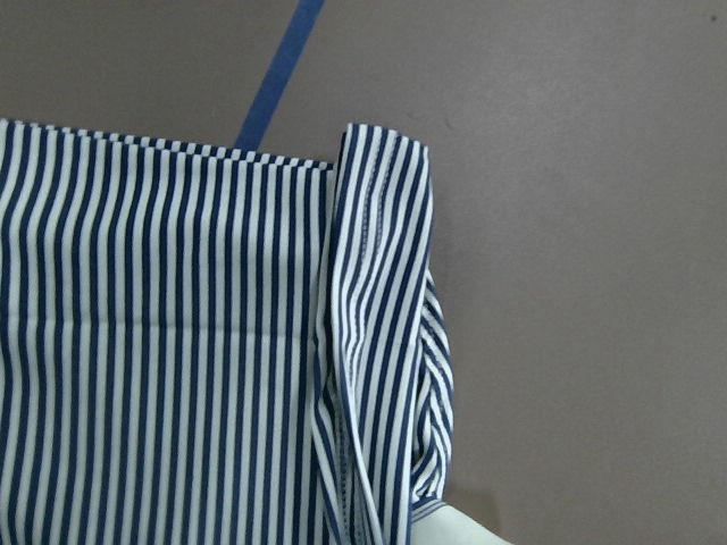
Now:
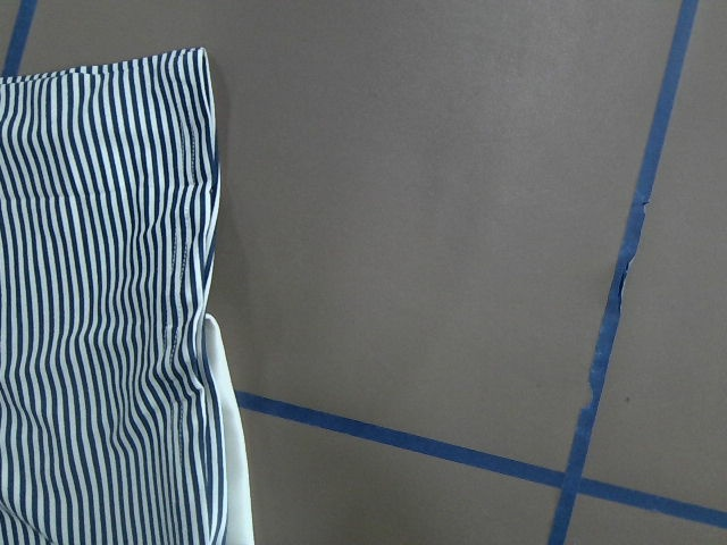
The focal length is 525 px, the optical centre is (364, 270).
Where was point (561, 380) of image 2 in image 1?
out of view
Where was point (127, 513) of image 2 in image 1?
out of view
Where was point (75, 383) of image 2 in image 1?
out of view
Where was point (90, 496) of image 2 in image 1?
out of view
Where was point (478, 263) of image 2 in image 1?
out of view
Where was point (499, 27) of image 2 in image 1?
out of view
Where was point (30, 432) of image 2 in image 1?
out of view
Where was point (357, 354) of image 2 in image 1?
out of view
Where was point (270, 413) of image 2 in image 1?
out of view
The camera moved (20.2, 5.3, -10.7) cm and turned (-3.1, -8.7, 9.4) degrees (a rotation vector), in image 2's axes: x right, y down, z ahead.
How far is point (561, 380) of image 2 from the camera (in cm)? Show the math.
Match in image 1: out of view, so can't triangulate
Depth by eye ~ 31.8 cm
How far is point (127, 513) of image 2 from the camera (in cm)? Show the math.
Match in image 1: out of view, so can't triangulate
Depth by eye ~ 31.0 cm
